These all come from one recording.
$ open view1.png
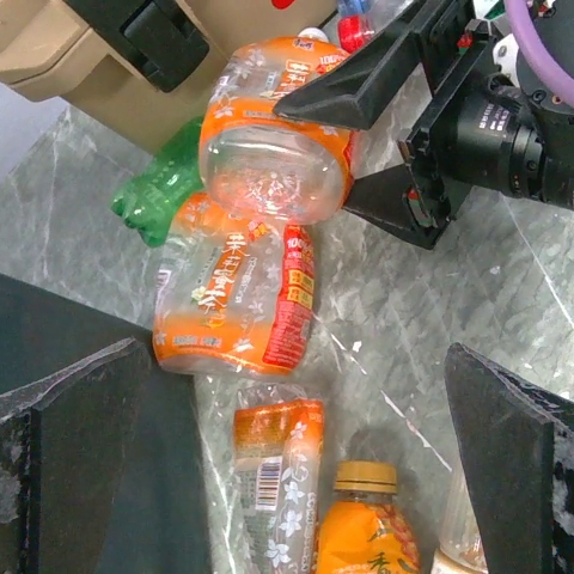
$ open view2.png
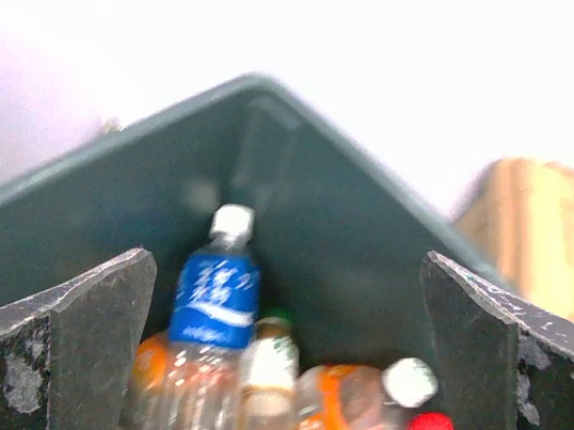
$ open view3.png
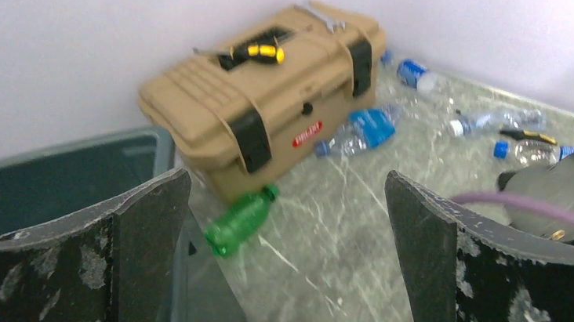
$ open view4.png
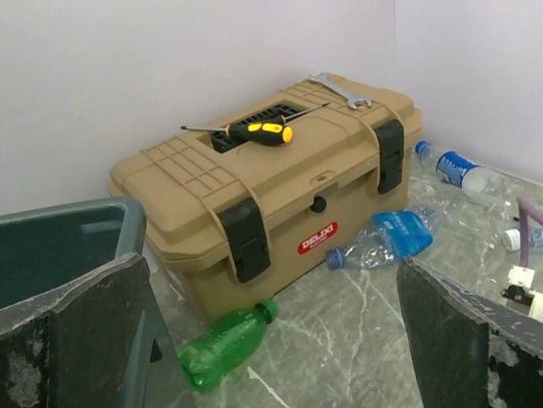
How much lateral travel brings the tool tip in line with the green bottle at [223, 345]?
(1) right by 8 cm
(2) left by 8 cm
2
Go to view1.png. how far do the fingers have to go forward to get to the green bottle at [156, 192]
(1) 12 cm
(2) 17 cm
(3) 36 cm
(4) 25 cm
4
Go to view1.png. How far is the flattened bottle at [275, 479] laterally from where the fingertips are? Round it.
Left by 2 cm.
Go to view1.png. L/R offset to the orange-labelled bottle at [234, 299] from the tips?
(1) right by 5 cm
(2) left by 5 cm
2
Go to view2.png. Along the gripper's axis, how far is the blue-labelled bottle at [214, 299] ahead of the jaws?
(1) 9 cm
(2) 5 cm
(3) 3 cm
1
